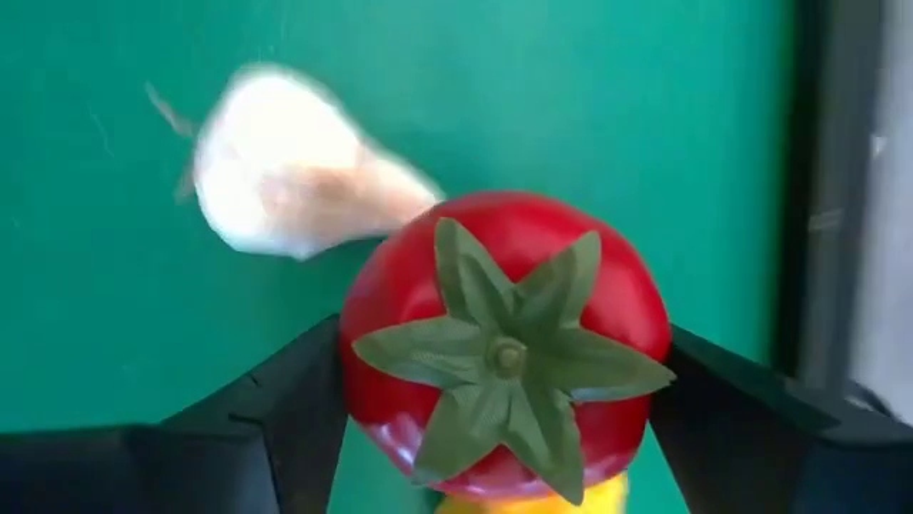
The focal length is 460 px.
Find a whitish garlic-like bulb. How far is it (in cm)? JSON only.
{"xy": [305, 190], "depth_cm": 10.6}
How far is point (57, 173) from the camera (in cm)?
13.6
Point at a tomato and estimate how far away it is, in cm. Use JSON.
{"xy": [537, 429], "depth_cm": 7.5}
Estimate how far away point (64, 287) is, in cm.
14.1
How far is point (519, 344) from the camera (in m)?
0.076
